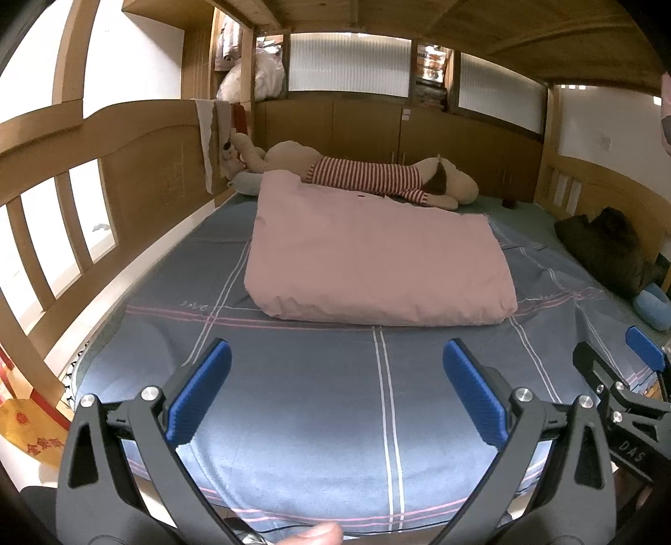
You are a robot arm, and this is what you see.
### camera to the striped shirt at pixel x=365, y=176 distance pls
113.0 centimetres

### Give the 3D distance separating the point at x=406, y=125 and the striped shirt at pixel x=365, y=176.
48.4 centimetres

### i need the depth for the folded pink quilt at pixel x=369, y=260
44.2 centimetres

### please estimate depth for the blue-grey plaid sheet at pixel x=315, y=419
30.3 centimetres

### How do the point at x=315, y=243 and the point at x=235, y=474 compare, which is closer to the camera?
The point at x=235, y=474

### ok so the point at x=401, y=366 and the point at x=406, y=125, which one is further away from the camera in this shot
The point at x=406, y=125

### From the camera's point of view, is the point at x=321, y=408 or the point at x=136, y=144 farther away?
The point at x=136, y=144

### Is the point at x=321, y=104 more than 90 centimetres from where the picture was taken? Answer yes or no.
Yes

